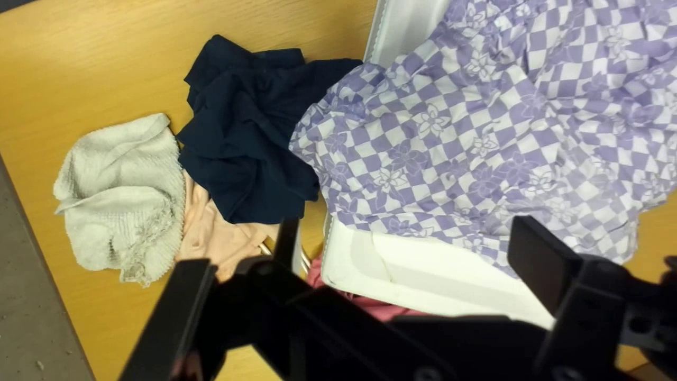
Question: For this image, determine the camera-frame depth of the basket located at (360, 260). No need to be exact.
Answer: ~0.40 metres

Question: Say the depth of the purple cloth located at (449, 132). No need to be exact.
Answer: ~0.32 metres

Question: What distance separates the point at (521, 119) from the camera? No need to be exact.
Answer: ~0.32 metres

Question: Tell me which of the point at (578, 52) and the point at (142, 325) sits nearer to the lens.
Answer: The point at (578, 52)

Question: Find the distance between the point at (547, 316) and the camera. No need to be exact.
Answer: ~0.40 metres

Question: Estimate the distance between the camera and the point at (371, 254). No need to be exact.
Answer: ~0.40 metres

